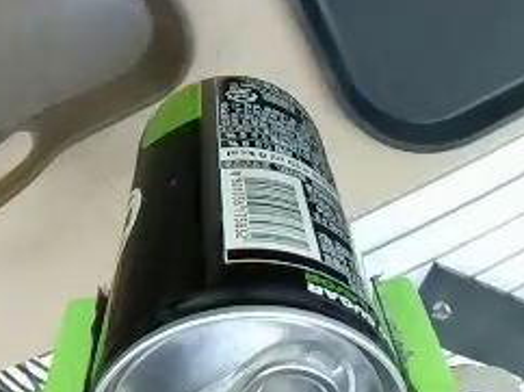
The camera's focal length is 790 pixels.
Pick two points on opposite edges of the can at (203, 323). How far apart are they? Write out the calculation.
Actual span ≈ 5.2 cm
Opposite edges: (92, 364), (359, 267)
Apparent span = √((359 − 92)² + (364 − 267)²) = 284 px
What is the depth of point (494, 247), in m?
0.58
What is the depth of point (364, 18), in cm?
39.6
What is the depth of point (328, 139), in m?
0.41
